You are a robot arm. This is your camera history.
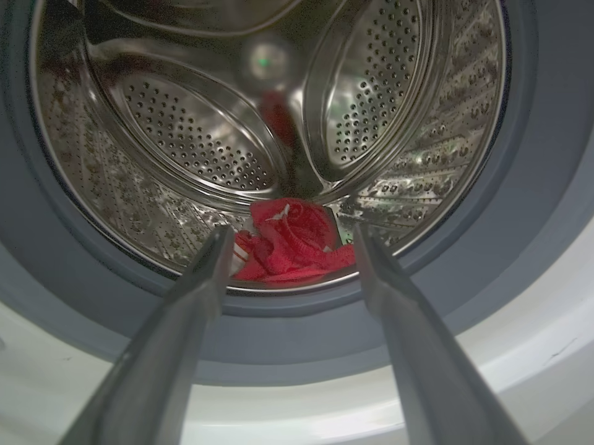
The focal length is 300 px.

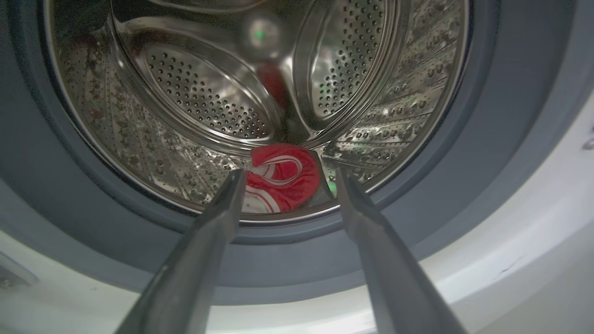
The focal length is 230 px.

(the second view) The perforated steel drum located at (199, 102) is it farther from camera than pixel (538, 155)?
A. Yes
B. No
A.
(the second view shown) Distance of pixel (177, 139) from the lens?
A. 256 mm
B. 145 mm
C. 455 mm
C.
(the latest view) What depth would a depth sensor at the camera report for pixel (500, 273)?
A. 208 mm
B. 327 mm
A.
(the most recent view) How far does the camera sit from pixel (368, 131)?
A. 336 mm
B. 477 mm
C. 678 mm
B.
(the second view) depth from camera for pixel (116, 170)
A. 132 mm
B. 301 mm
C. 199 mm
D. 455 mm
C.
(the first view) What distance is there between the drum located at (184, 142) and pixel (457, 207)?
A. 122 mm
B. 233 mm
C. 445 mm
C.
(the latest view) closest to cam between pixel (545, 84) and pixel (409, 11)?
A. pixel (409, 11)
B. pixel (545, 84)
B.
